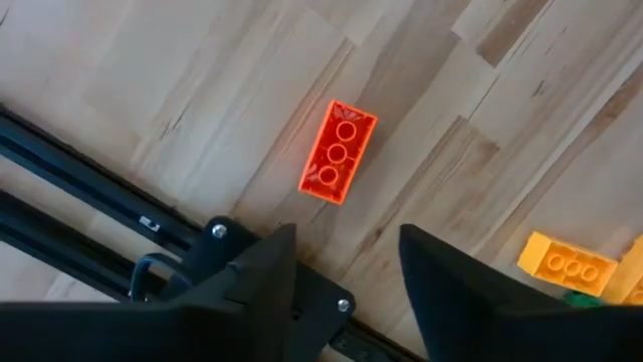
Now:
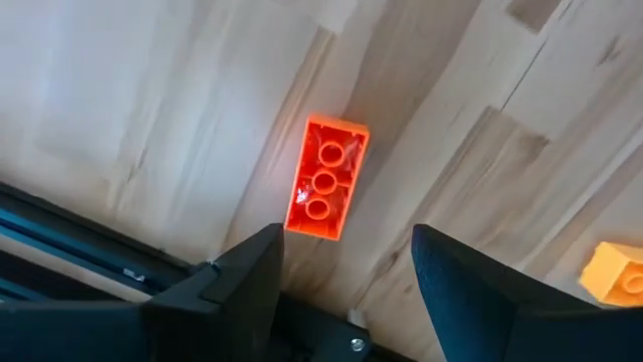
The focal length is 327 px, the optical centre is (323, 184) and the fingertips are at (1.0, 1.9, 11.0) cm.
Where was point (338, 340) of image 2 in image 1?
[327, 299]
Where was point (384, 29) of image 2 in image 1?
[390, 48]
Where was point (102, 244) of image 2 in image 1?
[123, 194]
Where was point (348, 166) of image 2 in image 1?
[356, 144]
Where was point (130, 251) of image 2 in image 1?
[148, 205]
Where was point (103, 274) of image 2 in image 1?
[119, 220]
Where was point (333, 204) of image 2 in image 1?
[341, 173]
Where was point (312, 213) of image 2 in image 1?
[323, 179]
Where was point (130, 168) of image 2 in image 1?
[164, 128]
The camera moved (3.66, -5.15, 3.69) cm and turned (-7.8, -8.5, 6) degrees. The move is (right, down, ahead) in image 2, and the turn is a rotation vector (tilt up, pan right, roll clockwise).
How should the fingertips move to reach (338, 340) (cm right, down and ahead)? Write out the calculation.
In image 1: (327, 299)
Lens distortion: small
With the camera's turn undone = (327, 299) rotated by (7.8, 8.5, -6) degrees = (384, 249)
Disparity in y = 249 - 340 = -91 px
Pixels from centre = 249 - 184 = 65 px
Depth = (focal length * move down - pixels from centre * move ahead) / disparity = (327 * (-5.15) - 65 * 3.69) / (-91) = (-1684.05 - 239.85) / (-91) = -1923.9 / (-91) = 21.1 cm
Right of the camera = (x - centre x) * depth / focal length = (338 - 323) * 21.1 / 327 = 1.0 cm
Down from the camera = (y - centre y) * depth / focal length = (340 - 184) * 21.1 / 327 = 10.1 cm
From the fingertips = (right, down, depth) - fingertips = (1.0, 10.1, 21.1) - (1.0, 1.9, 11.0) = (0.0, 8.2, 10.1) cm
Between the fingers? no
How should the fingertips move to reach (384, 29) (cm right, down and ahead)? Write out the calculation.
In image 1: (390, 48)
Lens distortion: small
With the camera's turn undone = (390, 48) rotated by (7.8, 8.5, -6) degrees = (430, -25)
Disparity in y = -25 - 29 = -54 px
Pixels from centre = -25 - 184 = -209 px
Depth = (focal length * move down - pixels from centre * move ahead) / disparity = (327 * (-5.15) - (-209) * 3.69) / (-54) = (-1684.05 - (-771.21)) / (-54) = -912.84 / (-54) = 16.9 cm
Right of the camera = (x - centre x) * depth / focal length = (384 - 323) * 16.9 / 327 = 3.2 cm
Down from the camera = (y - centre y) * depth / focal length = (29 - 184) * 16.9 / 327 = -8.0 cm
From the fingertips = (right, down, depth) - fingertips = (3.2, -8.0, 16.9) - (1.0, 1.9, 11.0) = (2.2, -9.9, 5.9) cm
Between the fingers? no
